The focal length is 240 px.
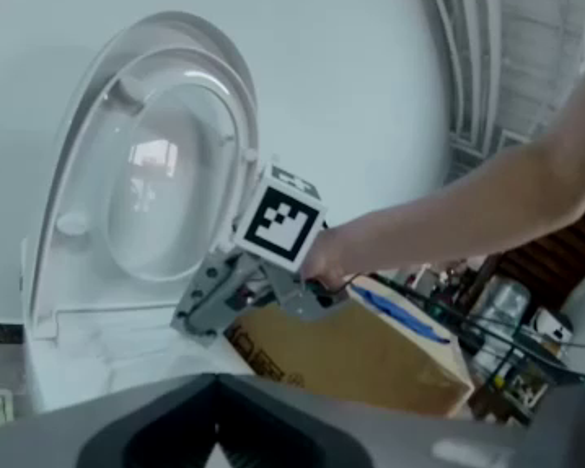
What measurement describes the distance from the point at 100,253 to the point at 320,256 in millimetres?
291

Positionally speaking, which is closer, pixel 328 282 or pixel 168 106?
pixel 328 282

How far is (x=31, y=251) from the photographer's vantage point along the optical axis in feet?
0.637

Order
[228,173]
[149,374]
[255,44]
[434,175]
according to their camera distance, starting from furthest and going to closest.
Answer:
[434,175]
[255,44]
[228,173]
[149,374]

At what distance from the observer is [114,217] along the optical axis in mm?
321

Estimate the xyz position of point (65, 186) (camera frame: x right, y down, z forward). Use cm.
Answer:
(-26.0, -6.5, 20.9)

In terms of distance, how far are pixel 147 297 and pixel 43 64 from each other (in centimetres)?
57.3

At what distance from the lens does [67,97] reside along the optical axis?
370 millimetres

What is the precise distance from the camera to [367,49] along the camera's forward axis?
1.159 meters

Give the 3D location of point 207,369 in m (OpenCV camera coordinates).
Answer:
(-0.151, 0.263, 0.411)

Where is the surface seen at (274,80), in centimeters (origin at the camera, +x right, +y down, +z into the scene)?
(-3.6, -53.3, 80.7)

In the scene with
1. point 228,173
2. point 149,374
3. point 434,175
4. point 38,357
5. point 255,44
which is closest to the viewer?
point 38,357

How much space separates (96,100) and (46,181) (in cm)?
11.8

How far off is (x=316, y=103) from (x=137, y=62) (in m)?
0.886

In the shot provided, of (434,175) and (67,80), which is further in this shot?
(434,175)

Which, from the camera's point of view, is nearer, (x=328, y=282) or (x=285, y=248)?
(x=285, y=248)

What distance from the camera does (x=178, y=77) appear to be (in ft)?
0.966

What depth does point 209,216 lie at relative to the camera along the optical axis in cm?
46.7

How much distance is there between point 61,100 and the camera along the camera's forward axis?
14.20 inches

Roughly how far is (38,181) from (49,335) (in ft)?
1.346

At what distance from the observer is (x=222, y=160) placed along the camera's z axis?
0.468m

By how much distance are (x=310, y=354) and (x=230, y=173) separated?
37.7cm

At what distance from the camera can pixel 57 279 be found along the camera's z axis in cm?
22.5
